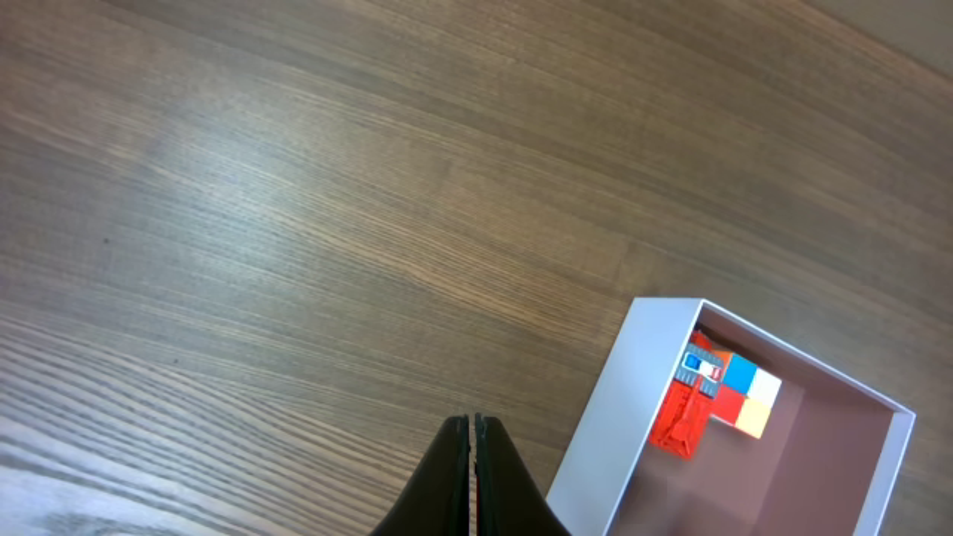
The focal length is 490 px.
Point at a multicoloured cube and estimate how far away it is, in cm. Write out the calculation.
Pixel: (749, 389)
Opposite edges: (723, 420), (751, 364)
Size in the image = √((751 − 723)² + (420 − 364)²) = 63 px
Actual size ≈ 4.7 cm
Depth = focal length × actual size ÷ size in the image = 490 × 4.7 ÷ 63 = 36.6 cm
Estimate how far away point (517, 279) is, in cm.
38.9
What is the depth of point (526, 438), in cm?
38.2
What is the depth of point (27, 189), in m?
0.333
